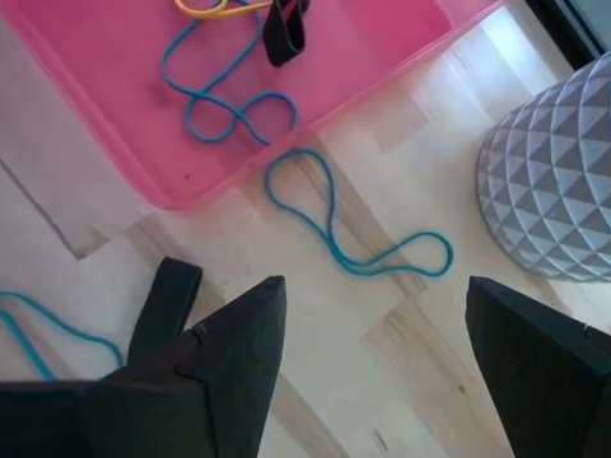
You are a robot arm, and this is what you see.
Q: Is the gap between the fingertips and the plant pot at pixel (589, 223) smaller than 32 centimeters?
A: Yes
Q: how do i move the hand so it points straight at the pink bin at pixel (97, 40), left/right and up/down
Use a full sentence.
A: To aim the arm at the pink bin at pixel (97, 40), jog it 14.9 centimeters left and 7.4 centimeters up.
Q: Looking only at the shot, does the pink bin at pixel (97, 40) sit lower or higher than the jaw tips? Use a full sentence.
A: The pink bin at pixel (97, 40) is higher in the shot.
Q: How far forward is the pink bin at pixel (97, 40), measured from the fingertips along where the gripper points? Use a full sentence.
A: Projected onto the approach axis, the distance from the fingertips to the pink bin at pixel (97, 40) comes to 15.4 centimeters.
